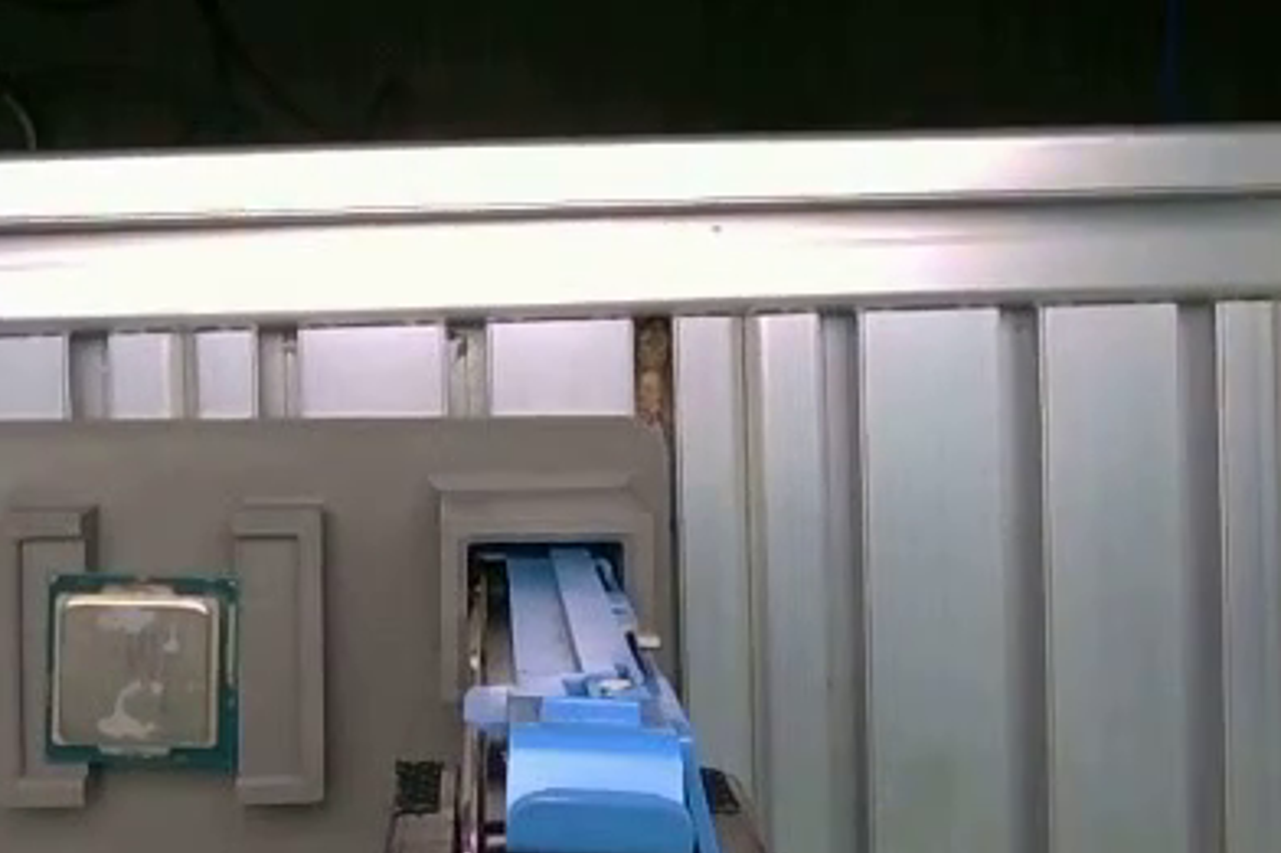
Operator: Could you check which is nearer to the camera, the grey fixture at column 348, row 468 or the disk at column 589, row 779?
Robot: the disk
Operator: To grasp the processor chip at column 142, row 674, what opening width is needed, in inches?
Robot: 1.4in
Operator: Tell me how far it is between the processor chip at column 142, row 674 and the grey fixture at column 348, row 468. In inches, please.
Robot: 2.2in
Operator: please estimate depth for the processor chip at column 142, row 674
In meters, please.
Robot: 0.254m
